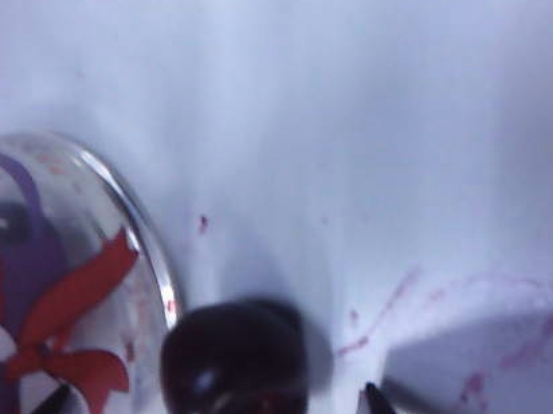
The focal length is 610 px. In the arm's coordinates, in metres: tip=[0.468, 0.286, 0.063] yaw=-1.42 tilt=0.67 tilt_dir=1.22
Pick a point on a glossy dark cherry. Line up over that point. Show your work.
Glossy dark cherry: at (234, 359)
Spot straight below the gripper: (222, 385)
Offset right in the picture ≈ 0.000 m
Offset up in the picture ≈ 0.004 m
Picture right, in the arm's axes = (cos(yaw), sin(yaw)) = (cos(-1.42), sin(-1.42)) = (0.150, -0.989)
Picture up, in the arm's axes = (-sin(yaw), cos(yaw)) = (0.989, 0.150)
Move = offset right × picture right + offset up × picture up = 0.000 × (0.150, -0.989) + 0.004 × (0.989, 0.150) = (0.004, 0.001) m
Goal = tip + move = (0.468, 0.286) + (0.004, 0.001) = (0.472, 0.287) m
Distance to move = √(0.004² + 0.001²) = 0.004 m
Lined up already (within 0.02 m)? 0.004 < 0.02, so yes
